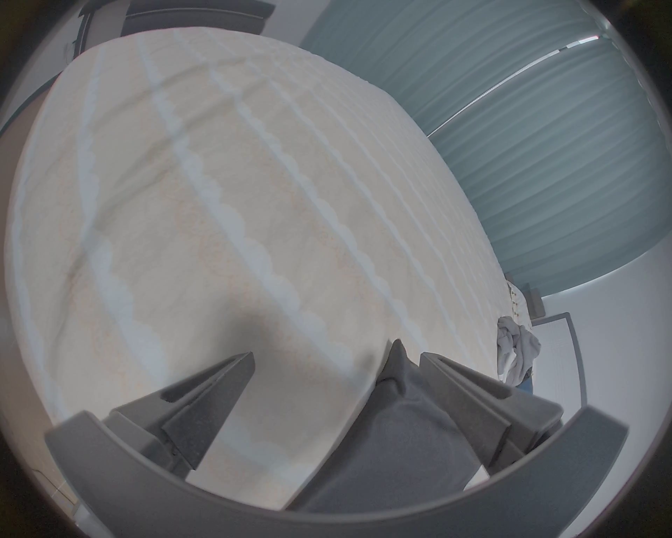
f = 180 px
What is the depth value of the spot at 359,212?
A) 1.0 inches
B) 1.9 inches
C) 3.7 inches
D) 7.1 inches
D

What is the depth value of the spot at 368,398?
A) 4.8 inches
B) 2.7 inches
A

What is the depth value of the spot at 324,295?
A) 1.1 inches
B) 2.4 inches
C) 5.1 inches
C

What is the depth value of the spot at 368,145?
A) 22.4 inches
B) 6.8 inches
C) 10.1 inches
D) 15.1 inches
C

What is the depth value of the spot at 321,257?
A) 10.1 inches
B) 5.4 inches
B

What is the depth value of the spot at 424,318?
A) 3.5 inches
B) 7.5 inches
B

